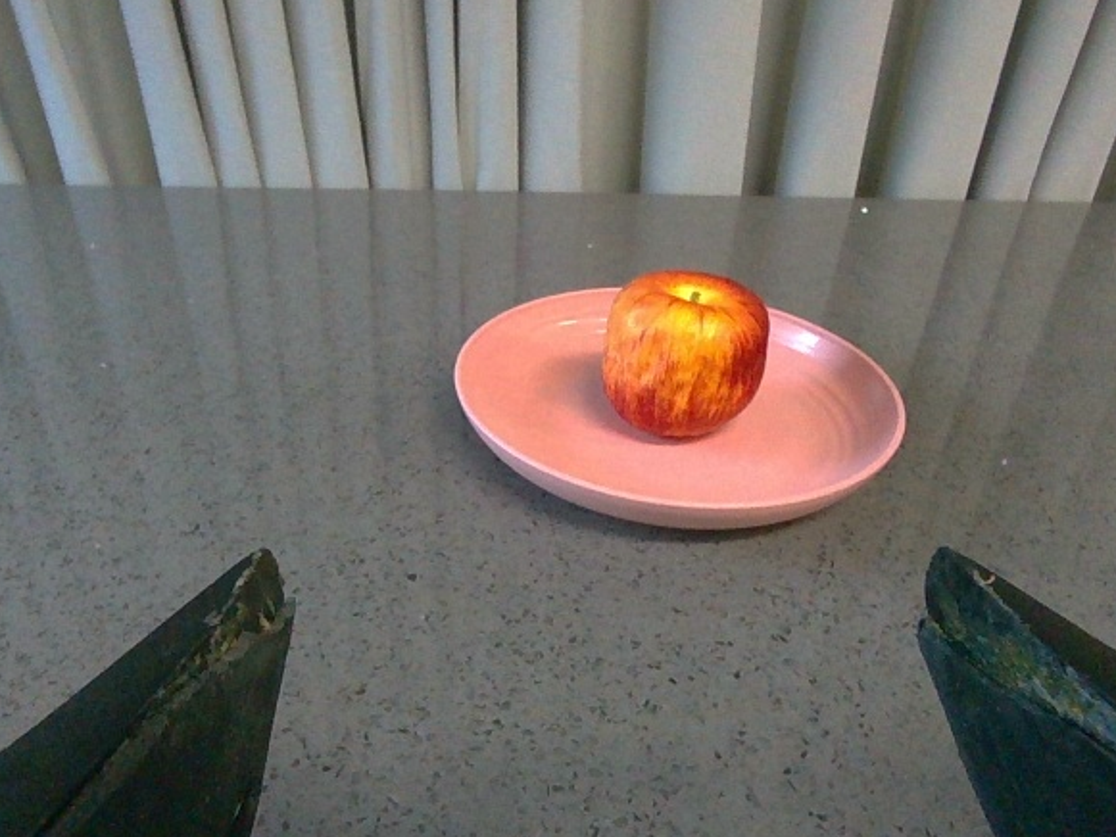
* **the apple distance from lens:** 297 millimeters
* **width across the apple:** 66 millimeters
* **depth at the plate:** 324 millimeters
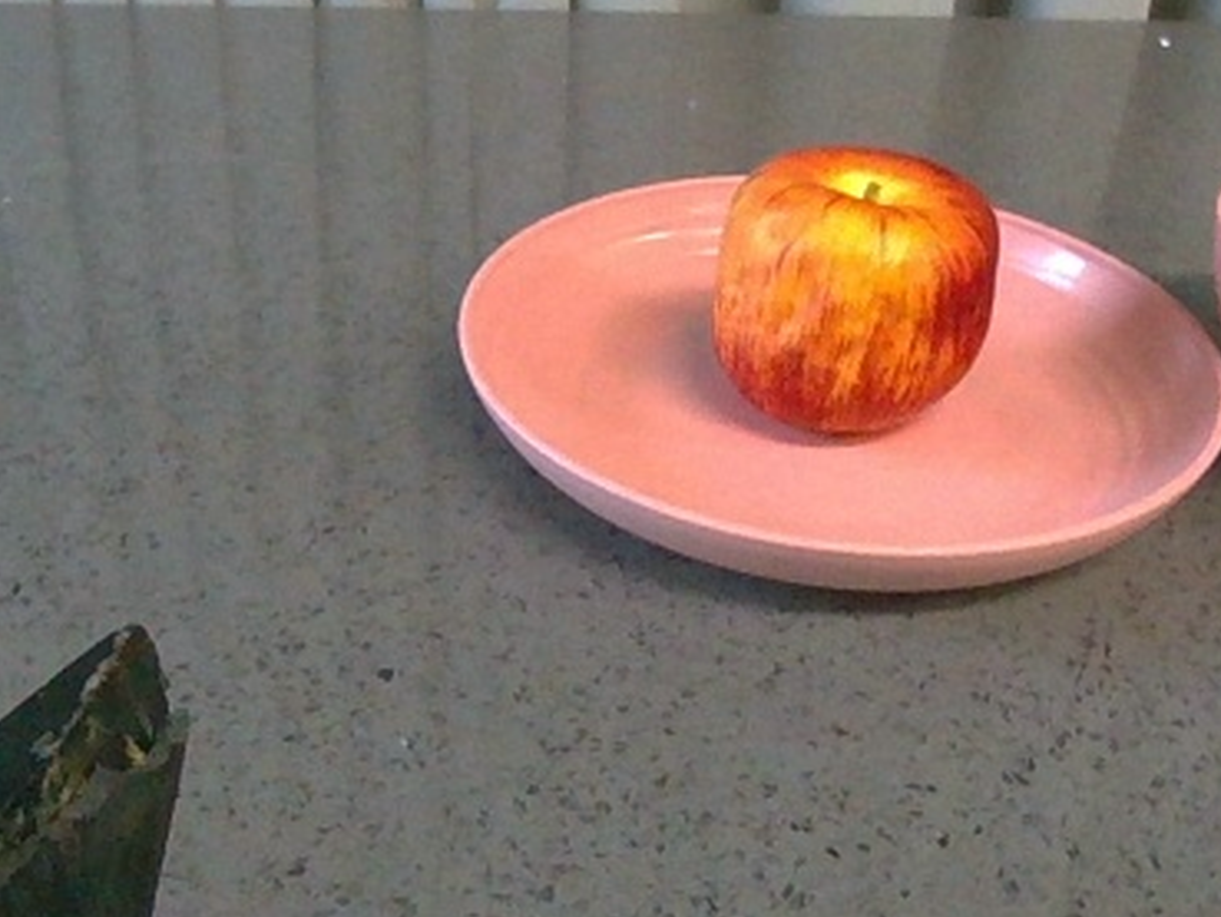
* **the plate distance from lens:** 327 millimeters
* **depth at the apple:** 299 millimeters
